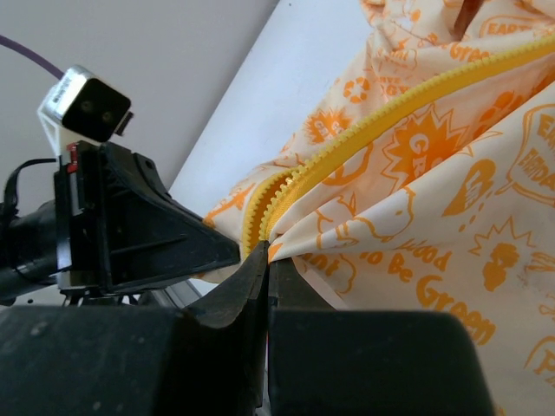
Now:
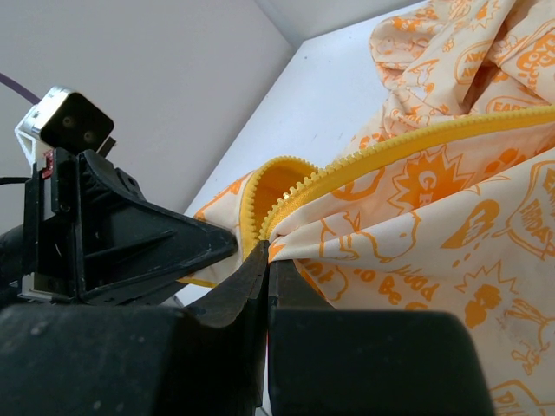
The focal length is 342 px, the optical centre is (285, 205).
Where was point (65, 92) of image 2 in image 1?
moved
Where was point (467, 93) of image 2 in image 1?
[458, 18]
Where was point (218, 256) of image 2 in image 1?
moved
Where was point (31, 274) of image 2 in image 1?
moved
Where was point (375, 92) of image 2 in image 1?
[362, 32]
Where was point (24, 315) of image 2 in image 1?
on the gripper
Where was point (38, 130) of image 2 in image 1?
moved
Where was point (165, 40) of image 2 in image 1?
out of view
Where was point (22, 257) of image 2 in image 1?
moved
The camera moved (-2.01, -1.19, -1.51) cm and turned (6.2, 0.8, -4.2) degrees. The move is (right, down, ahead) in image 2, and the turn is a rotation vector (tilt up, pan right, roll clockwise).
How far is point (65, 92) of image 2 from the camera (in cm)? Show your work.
Match in image 1: it moved, so can't triangulate
Estimated depth ≈ 23.7 cm
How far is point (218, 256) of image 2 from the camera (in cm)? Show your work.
Match in image 1: it moved, so can't triangulate
Estimated depth ≈ 17.8 cm
